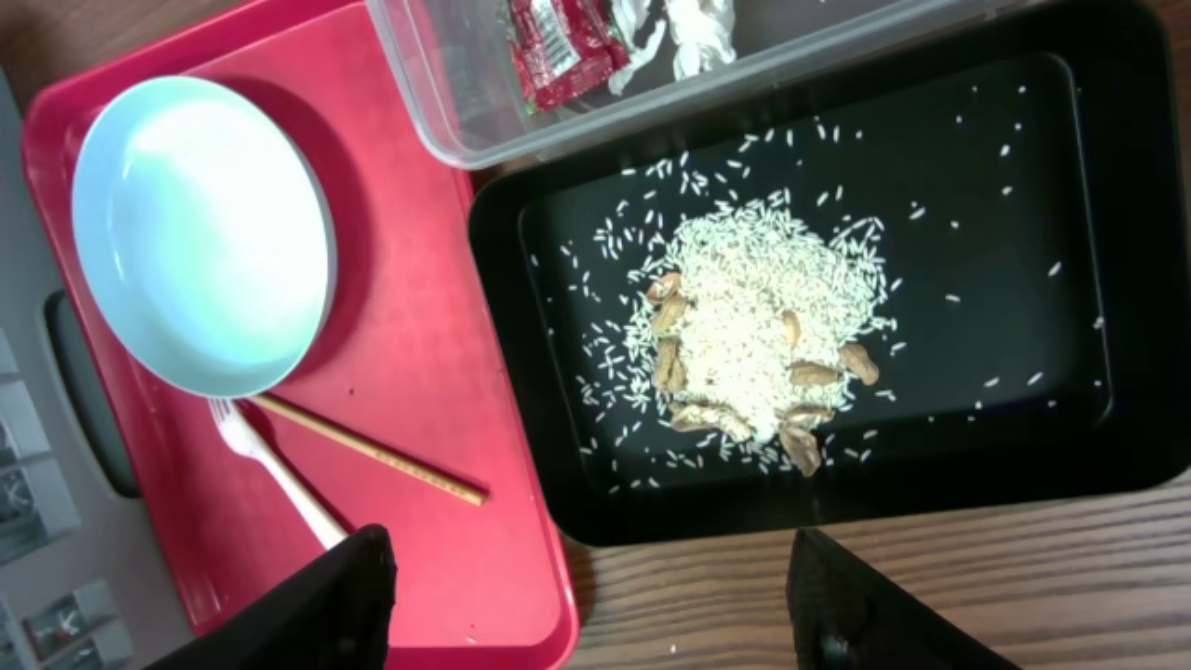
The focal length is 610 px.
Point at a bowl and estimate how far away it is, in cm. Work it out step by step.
Position in the image: (205, 233)
Opposite edges: (130, 88), (276, 381)
Size in pixels = √((276 - 130)² + (381 - 88)²) = 327 px
Physical size ≈ 18.2 cm
Distance from the camera = focal length · physical size / size in pixels = 610 · 18.2 / 327 = 34.0 cm
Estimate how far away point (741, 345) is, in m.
0.291
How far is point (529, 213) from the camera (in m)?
0.311
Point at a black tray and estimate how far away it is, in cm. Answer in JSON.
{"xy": [1061, 67], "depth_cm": 24.1}
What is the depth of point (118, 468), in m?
0.408
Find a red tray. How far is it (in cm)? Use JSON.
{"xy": [399, 375], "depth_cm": 35.5}
